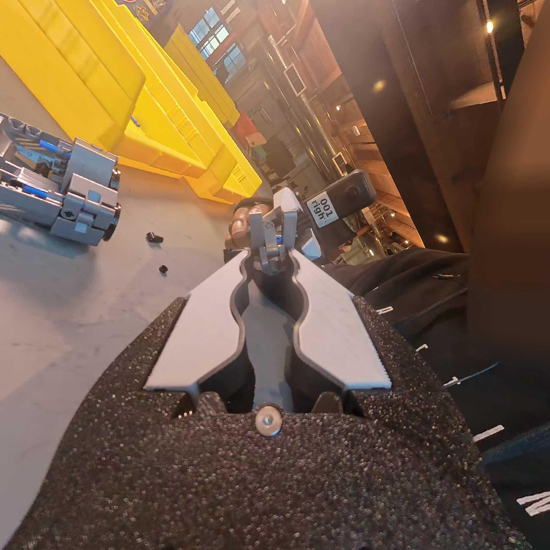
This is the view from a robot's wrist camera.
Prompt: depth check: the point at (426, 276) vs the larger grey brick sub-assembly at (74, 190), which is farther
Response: the point at (426, 276)

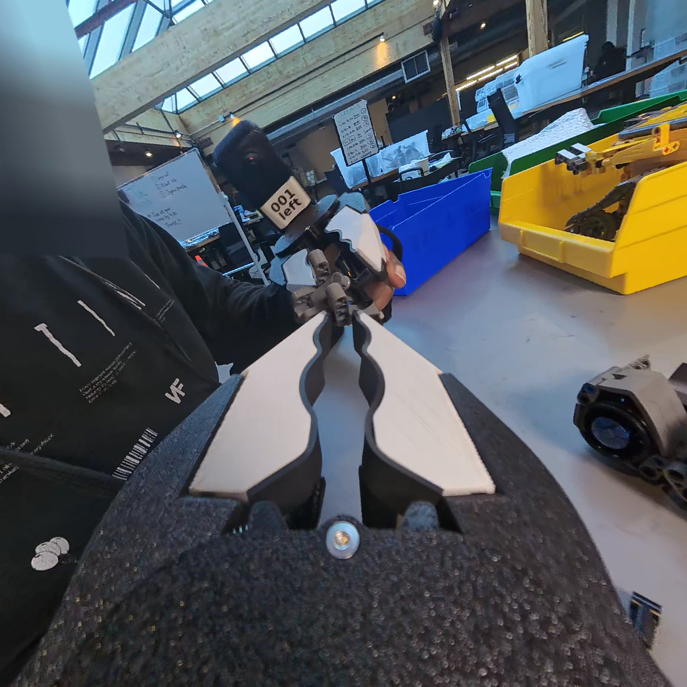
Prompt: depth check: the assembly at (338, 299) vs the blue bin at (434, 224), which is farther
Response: the blue bin

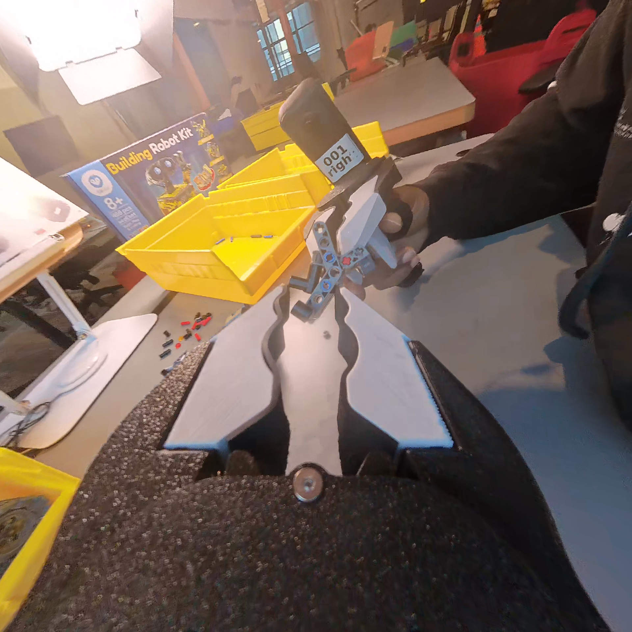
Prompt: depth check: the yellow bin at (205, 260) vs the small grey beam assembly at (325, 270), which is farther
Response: the yellow bin

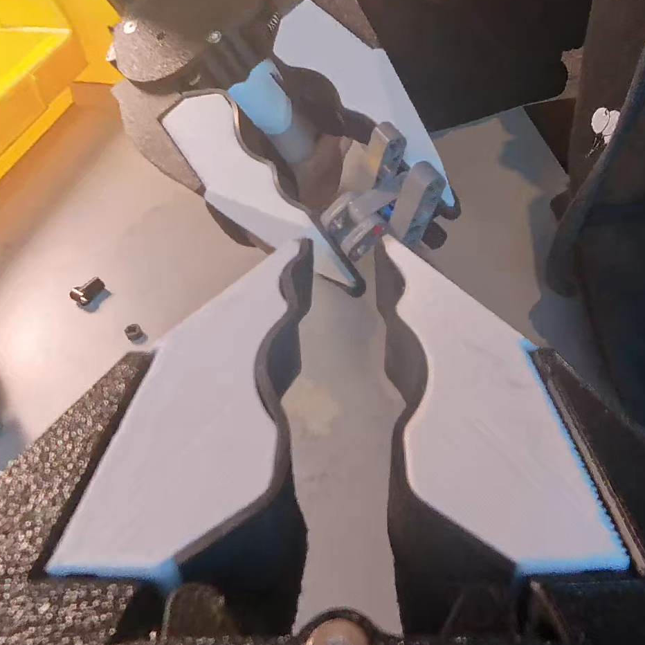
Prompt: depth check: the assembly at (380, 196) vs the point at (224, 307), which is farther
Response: the assembly at (380, 196)

